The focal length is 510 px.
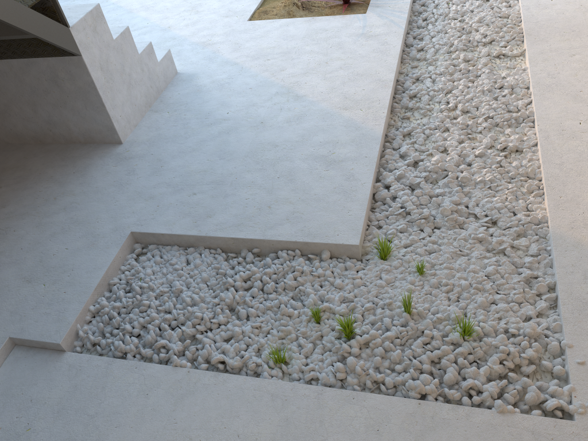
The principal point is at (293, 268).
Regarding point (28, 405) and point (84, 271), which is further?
point (84, 271)

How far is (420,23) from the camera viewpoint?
3965 millimetres

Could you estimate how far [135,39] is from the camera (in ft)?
14.6

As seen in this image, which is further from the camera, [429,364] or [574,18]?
[574,18]

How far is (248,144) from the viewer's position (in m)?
3.02

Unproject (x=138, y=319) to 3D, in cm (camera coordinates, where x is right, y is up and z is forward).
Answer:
(-69, -23, 227)

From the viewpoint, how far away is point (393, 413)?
181 cm

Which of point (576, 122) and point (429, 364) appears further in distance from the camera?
point (576, 122)

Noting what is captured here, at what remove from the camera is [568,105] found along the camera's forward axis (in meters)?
2.90

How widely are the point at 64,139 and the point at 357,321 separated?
2.41 meters

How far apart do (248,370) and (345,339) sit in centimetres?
42

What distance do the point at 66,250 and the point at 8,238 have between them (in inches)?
16.2

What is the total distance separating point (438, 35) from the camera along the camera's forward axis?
3791 millimetres

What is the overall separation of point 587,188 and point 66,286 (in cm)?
254

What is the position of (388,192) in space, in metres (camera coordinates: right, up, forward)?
(0.49, 0.39, 2.61)

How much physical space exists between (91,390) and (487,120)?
2582 millimetres

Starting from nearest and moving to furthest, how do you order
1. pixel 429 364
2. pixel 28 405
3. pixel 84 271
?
pixel 429 364 < pixel 28 405 < pixel 84 271

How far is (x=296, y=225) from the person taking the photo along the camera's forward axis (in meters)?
2.48

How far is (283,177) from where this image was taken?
9.03 feet

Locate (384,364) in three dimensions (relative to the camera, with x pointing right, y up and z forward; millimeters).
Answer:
(352, -373, 1973)

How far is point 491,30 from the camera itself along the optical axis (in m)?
3.71

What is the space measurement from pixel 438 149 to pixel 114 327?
1.97 m

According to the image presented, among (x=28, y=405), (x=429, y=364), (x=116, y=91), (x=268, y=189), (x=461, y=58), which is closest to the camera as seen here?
(x=429, y=364)
